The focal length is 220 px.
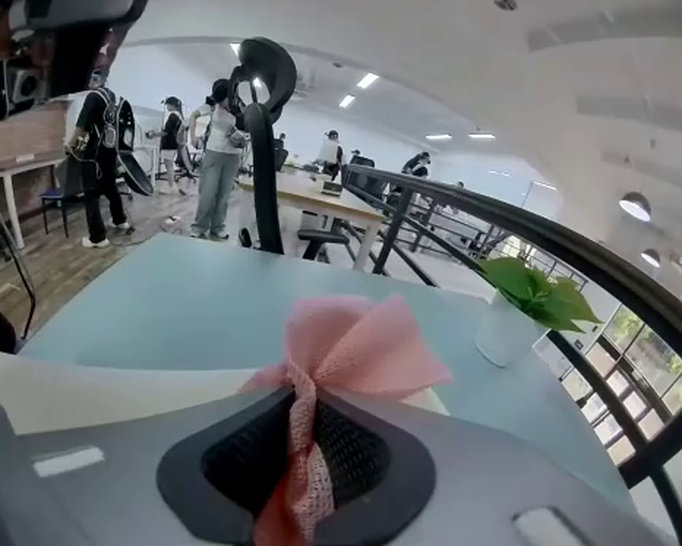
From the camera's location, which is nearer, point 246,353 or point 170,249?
point 246,353

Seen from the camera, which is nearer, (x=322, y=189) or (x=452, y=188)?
(x=452, y=188)

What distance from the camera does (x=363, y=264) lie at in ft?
4.47

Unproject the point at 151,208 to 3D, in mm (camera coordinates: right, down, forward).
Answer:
(-2505, -893, 2244)

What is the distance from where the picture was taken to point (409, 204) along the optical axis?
4.289ft

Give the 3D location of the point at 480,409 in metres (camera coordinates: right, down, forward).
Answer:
(0.175, 0.161, 0.229)

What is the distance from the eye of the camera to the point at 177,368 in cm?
15.0

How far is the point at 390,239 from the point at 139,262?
1316mm

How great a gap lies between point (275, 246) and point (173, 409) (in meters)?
0.35

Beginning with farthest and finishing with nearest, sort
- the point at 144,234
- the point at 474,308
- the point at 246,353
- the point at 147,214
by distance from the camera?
the point at 147,214 > the point at 144,234 > the point at 474,308 > the point at 246,353

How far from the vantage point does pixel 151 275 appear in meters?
0.23

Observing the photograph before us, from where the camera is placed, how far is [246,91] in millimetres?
383

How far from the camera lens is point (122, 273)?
0.691 ft

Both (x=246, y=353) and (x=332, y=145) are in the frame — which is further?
(x=332, y=145)

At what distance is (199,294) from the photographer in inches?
9.37

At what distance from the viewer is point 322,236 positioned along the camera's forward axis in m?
0.98

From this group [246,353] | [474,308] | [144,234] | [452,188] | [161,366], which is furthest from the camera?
[144,234]

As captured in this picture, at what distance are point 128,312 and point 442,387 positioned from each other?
37.2cm

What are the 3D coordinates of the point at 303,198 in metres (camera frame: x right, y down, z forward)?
(-0.186, -0.390, 1.105)

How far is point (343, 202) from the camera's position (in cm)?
125.0

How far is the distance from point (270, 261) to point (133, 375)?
30.0cm

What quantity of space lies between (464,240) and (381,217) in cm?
333.3

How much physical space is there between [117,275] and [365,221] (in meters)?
1.15
